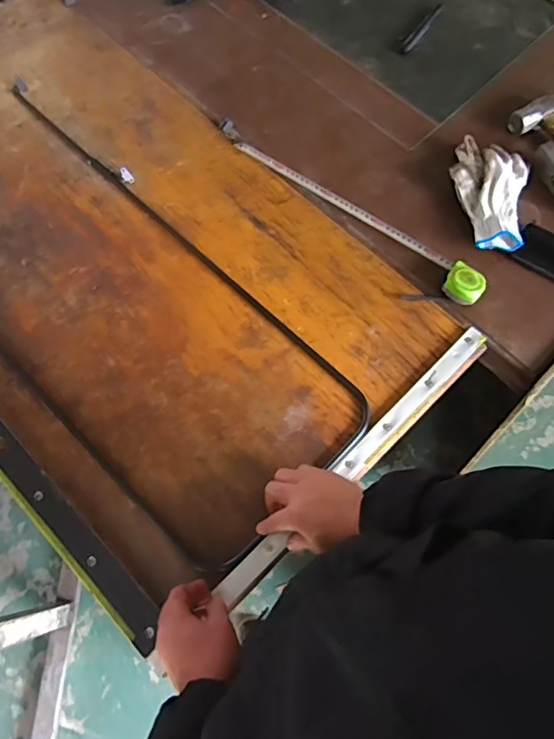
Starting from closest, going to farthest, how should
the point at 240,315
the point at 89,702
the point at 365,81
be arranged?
the point at 240,315, the point at 365,81, the point at 89,702

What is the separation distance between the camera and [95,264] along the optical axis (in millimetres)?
823

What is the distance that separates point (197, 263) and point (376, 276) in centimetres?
28.8

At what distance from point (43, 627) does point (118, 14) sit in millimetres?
1286

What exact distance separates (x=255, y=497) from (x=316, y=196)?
0.506m

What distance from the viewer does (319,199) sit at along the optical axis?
0.860 meters

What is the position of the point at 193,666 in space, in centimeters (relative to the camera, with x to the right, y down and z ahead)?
(-8.6, 30.3, 50.7)

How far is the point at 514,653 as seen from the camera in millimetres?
226

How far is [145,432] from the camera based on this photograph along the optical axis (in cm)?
72.6

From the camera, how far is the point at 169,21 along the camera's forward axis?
3.293 ft

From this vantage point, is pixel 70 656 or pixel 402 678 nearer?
pixel 402 678

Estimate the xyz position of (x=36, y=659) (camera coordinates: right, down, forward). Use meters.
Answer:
(-0.627, 0.757, 1.285)

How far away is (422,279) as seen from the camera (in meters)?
0.803

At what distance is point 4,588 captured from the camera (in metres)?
1.330

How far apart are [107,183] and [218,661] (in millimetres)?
749

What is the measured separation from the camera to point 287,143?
90.3 centimetres

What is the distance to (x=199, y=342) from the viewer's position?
0.777 meters

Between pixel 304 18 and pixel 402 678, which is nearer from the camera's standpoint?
pixel 402 678

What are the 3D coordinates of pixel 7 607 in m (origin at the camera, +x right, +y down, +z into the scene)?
(-0.720, 0.638, 1.319)

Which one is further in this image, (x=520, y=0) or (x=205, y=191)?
(x=520, y=0)

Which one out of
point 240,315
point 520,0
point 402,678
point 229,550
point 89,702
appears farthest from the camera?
point 89,702

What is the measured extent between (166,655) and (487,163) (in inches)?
32.57

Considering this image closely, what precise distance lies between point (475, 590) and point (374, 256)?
2.088 ft
